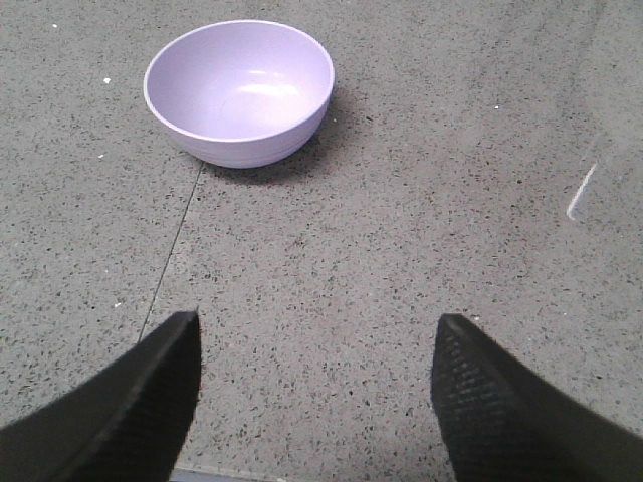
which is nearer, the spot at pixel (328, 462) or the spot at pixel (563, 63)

The spot at pixel (328, 462), it seems.

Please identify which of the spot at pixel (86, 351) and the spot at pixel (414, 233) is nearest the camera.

The spot at pixel (86, 351), it seems.

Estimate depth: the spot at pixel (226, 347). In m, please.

0.296 meters, roughly.

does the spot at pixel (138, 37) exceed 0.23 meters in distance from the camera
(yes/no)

Yes

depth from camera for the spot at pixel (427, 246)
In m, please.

Roughly 0.337 meters.

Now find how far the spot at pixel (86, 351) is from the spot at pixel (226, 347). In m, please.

About 0.082 meters, straight-line.

